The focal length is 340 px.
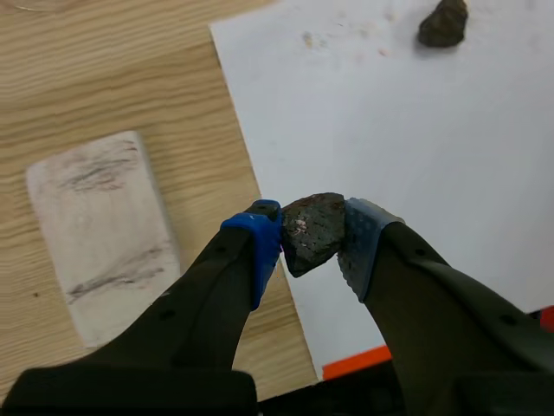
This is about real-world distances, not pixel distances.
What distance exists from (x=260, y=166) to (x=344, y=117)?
2.13 inches

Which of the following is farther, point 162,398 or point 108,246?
point 108,246

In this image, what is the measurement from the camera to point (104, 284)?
0.172 meters

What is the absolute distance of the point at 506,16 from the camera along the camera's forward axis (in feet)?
0.625

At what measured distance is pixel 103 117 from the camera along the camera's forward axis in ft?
0.606

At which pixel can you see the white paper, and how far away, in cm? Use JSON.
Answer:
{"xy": [415, 147], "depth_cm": 19.0}

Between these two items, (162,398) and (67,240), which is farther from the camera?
(67,240)

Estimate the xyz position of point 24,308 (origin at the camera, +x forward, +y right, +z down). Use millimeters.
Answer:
(184, -140, 51)

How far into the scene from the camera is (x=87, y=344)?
0.566 feet

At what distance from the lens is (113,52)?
0.185 meters

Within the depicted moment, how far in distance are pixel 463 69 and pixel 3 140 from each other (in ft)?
0.844

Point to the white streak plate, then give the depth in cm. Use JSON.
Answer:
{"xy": [99, 234], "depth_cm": 17.1}

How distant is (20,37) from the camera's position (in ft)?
0.601

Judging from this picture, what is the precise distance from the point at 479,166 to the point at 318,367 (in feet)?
0.474

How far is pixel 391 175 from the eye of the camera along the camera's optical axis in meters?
0.189

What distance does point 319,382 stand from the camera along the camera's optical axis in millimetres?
188

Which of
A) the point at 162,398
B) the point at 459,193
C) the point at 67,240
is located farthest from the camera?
the point at 459,193

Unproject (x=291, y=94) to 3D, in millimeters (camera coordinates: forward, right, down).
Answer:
(188, 6, -66)

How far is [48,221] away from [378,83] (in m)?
0.189
